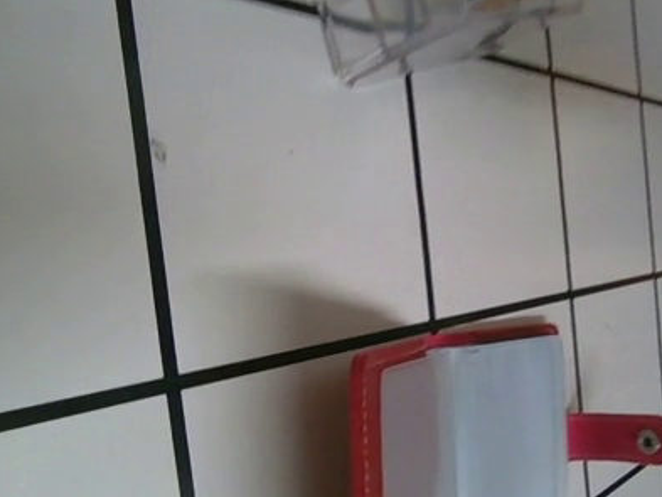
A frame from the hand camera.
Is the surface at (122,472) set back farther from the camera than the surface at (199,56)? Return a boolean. false
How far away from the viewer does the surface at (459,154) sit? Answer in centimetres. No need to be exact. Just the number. 25
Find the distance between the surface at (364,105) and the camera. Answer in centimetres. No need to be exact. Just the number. 22
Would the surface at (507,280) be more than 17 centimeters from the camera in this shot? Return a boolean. true
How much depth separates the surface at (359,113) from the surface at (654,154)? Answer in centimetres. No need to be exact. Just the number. 16
